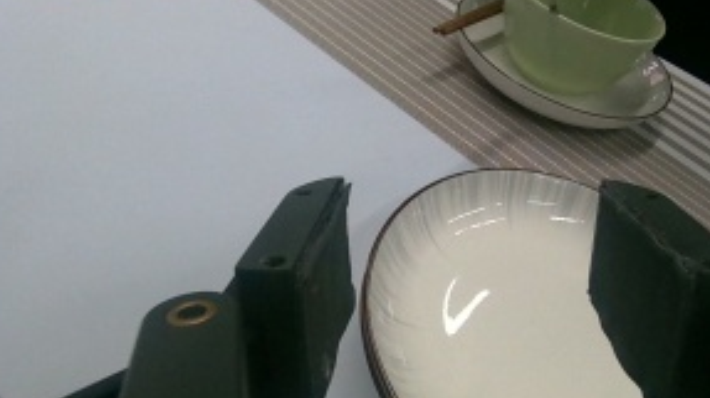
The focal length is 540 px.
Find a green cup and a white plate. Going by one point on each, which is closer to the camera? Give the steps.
Green cup: at (577, 45), depth: about 36.1 cm
White plate: at (491, 354), depth: about 23.8 cm
Comparison: 23.8 < 36.1
Closer to the camera: white plate
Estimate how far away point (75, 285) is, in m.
0.22
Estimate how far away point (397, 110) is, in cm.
35.7
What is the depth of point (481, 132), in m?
0.36
